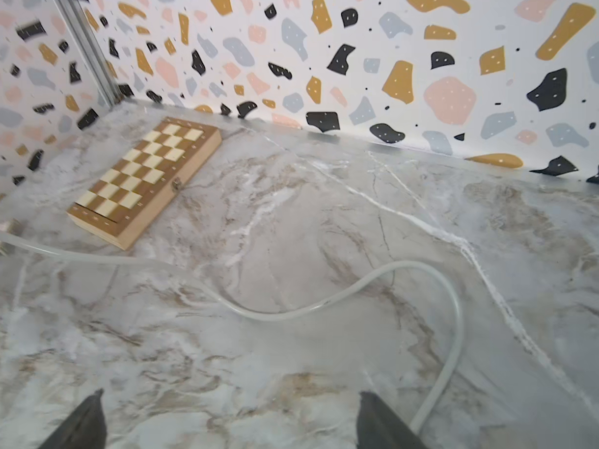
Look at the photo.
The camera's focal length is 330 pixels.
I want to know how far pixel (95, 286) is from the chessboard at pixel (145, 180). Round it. 16cm
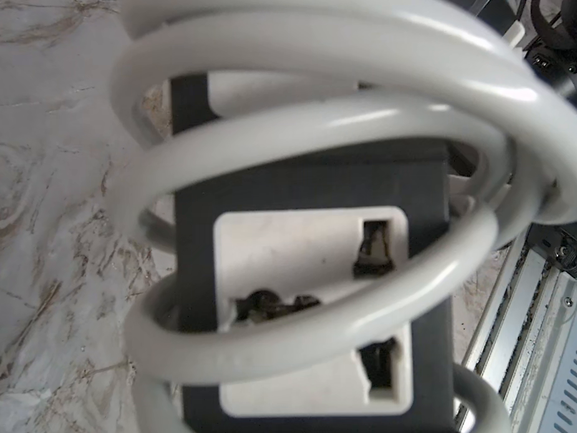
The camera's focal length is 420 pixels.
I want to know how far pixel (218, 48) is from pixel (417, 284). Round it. 5cm
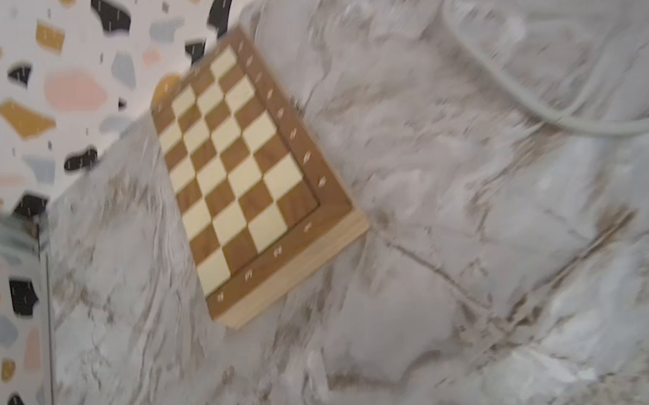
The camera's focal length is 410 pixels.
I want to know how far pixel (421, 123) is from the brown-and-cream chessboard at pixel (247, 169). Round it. 12cm
